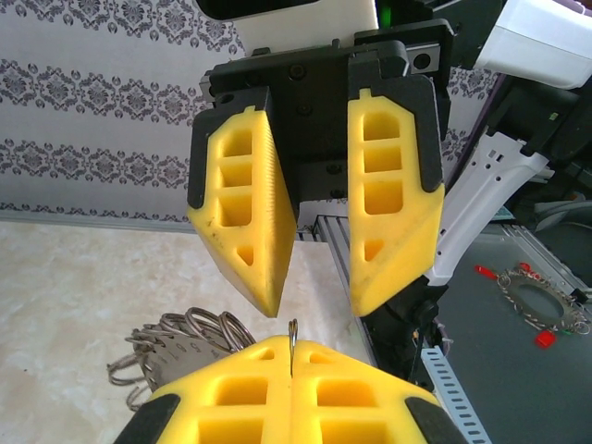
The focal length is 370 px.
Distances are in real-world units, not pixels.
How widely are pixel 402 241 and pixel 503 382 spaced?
59.1 cm

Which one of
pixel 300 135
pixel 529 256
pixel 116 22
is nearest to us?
pixel 300 135

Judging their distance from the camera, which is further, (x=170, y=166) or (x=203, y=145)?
(x=170, y=166)

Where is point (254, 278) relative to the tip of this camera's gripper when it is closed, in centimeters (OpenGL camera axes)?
(-1.1, 1.9, -0.9)

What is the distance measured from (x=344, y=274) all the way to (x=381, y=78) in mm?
582

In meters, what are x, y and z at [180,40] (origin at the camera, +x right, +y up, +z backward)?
(-0.171, 0.289, -0.565)

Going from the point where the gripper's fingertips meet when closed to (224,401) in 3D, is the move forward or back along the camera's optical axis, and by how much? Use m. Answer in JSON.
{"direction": "back", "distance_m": 0.020}

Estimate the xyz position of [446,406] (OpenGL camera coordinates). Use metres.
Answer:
(0.216, -0.250, -0.497)

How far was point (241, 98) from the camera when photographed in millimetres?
130

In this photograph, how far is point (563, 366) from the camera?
0.599 meters

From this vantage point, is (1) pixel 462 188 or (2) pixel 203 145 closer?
(2) pixel 203 145

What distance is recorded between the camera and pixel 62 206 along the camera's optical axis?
70.7cm

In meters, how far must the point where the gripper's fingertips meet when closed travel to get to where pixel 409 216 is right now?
0.049

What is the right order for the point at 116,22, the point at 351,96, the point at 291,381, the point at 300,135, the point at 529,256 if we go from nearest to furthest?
the point at 291,381
the point at 351,96
the point at 300,135
the point at 116,22
the point at 529,256

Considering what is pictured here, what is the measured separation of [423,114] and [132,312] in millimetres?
512

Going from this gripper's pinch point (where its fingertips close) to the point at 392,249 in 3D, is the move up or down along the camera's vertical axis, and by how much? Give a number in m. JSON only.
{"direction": "up", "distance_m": 0.028}

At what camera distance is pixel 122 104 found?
2.005 ft

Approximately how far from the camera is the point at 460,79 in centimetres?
67.2

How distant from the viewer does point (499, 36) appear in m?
0.255

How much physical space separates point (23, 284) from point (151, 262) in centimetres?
17.6

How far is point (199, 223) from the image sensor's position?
11.1cm

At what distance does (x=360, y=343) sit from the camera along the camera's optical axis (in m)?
0.555

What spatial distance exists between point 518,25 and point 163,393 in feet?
1.051

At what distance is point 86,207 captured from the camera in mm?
716

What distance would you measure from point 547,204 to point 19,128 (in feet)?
4.566

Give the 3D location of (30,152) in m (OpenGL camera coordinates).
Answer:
(-0.458, 0.129, -0.635)
